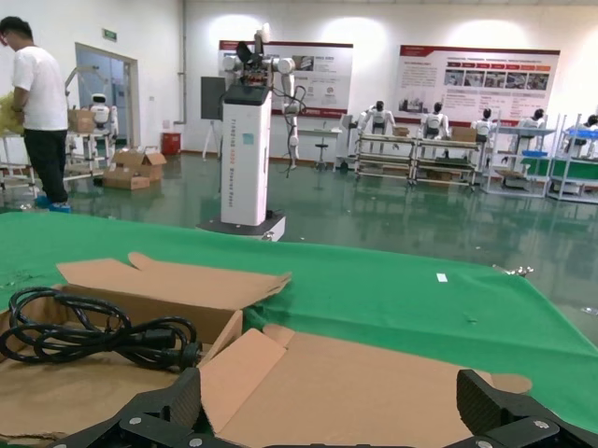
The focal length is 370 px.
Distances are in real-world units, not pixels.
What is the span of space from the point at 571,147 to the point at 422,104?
224.7cm

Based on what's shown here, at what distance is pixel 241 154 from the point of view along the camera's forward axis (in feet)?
8.33

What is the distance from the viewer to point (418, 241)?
3.43 meters

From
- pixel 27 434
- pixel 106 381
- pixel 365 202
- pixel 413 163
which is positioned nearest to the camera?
pixel 27 434

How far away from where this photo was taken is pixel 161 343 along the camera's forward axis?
417 mm

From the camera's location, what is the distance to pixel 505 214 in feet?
14.73

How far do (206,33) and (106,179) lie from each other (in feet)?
11.40

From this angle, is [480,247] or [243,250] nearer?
[243,250]

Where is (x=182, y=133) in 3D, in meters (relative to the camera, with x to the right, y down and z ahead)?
(-2.282, -1.784, 7.043)

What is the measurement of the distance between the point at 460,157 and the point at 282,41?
11.591ft

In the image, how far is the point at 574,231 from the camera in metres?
3.94

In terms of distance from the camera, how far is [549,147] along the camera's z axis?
18.324ft

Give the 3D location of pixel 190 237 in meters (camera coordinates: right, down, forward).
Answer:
(-0.254, 0.026, 0.840)

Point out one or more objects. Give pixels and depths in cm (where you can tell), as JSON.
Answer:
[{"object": "single cord", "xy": [94, 337]}, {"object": "raised lid", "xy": [374, 393], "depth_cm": 38.1}]

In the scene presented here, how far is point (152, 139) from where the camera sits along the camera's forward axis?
654.3 cm

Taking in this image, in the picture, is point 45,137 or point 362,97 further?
point 362,97

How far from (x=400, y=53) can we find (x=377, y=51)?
0.37 meters

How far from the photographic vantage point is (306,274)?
2.229 ft
